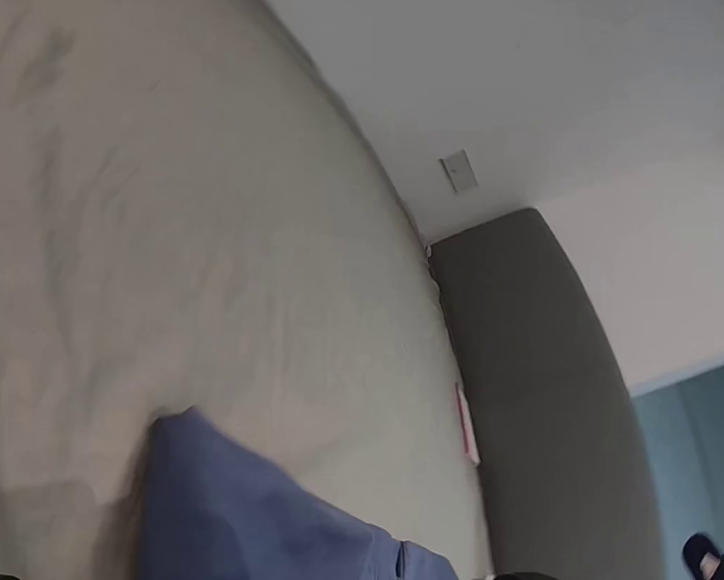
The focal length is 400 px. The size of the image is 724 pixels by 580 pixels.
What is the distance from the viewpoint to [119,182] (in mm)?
180

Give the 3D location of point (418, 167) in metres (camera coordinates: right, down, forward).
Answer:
(0.219, -0.452, 1.482)

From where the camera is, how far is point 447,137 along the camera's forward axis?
1.406 m

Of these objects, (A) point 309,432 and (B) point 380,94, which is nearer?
(A) point 309,432

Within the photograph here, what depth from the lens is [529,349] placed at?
1.240m

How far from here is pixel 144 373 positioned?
146 millimetres

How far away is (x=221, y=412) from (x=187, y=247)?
0.311 feet

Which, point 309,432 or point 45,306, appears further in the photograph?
point 309,432

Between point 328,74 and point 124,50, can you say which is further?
point 328,74

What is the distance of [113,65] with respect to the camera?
218mm

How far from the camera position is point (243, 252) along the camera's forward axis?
27.0 cm

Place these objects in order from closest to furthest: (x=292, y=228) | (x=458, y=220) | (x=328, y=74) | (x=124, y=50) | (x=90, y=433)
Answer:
(x=90, y=433) < (x=124, y=50) < (x=292, y=228) < (x=328, y=74) < (x=458, y=220)

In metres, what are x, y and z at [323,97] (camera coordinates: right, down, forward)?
(-0.070, -0.477, 0.948)

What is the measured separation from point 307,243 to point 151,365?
0.855ft

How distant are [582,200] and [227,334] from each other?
1.738m

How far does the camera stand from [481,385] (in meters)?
1.238

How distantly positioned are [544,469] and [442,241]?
97.1 cm

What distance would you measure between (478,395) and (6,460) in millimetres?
1264

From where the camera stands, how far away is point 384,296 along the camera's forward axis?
629mm

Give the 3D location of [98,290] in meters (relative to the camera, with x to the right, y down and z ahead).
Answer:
(-0.105, -0.004, 0.141)

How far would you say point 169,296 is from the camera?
0.180 metres

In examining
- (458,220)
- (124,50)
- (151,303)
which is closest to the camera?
(151,303)

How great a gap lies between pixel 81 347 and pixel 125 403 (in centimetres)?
2.8
